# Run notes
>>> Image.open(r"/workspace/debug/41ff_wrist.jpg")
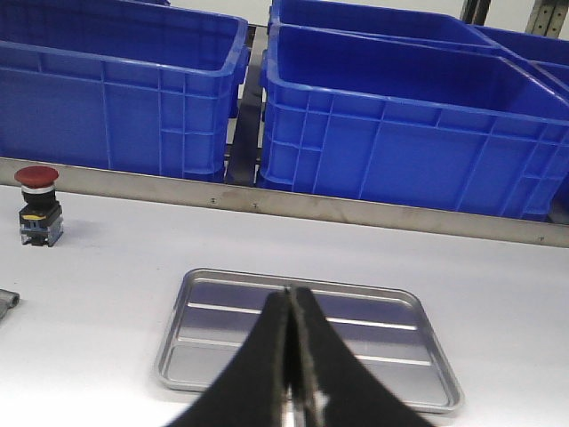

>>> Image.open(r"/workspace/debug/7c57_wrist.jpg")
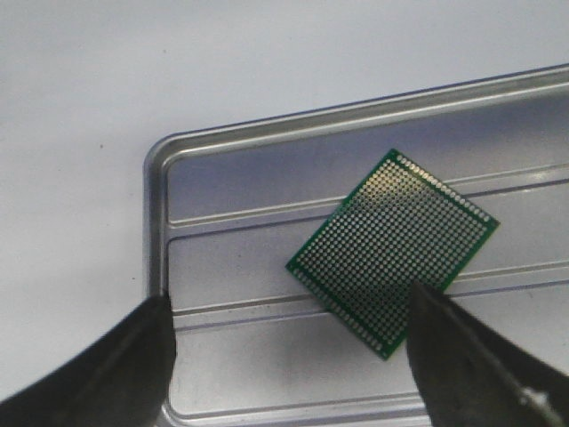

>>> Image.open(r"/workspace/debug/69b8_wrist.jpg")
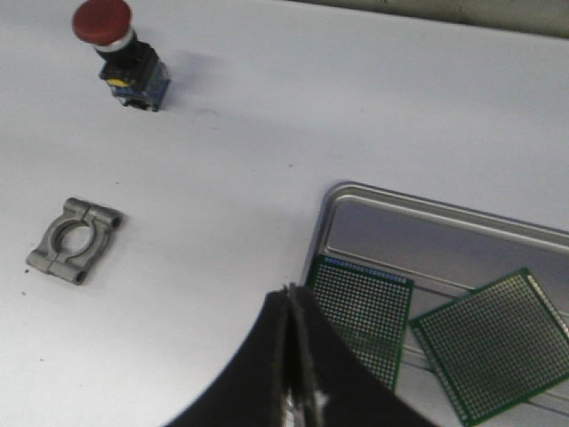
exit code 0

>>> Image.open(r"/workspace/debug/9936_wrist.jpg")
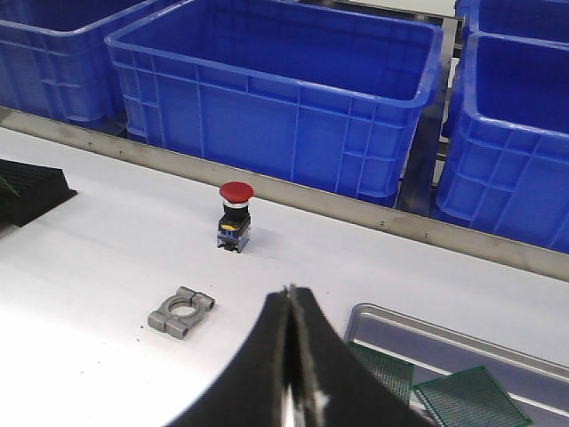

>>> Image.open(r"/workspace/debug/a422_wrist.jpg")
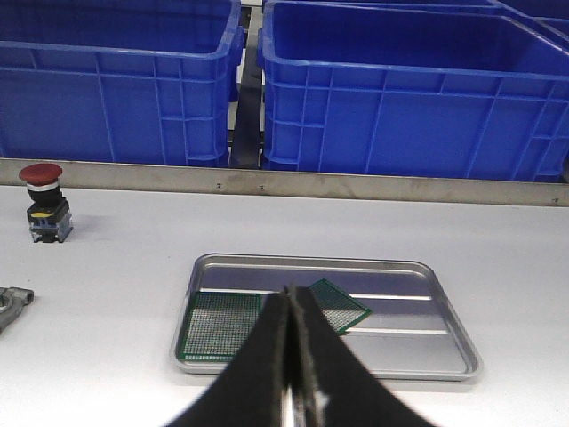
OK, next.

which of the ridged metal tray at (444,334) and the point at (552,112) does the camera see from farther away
The point at (552,112)
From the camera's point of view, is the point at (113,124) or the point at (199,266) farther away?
The point at (113,124)
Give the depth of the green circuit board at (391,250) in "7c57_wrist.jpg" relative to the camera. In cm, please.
About 20.4 cm
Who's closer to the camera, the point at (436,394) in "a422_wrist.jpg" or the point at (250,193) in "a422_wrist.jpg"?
The point at (436,394) in "a422_wrist.jpg"
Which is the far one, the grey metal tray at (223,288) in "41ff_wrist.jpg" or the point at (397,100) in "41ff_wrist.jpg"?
The point at (397,100) in "41ff_wrist.jpg"
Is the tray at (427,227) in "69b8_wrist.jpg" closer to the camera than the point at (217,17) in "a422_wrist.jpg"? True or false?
True
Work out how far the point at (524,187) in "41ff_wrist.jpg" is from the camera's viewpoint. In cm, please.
About 58.8 cm
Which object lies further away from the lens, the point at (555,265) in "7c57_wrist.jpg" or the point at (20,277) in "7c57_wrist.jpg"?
The point at (20,277) in "7c57_wrist.jpg"
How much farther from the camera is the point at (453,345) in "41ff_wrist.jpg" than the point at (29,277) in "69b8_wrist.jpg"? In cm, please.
11.4 cm
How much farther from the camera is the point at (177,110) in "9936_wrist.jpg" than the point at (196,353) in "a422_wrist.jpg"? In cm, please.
27.7 cm
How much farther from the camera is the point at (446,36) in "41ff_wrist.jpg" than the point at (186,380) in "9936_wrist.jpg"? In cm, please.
67.7 cm
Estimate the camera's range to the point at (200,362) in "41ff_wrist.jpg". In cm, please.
About 34.3 cm
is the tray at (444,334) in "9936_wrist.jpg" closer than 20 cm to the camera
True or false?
False
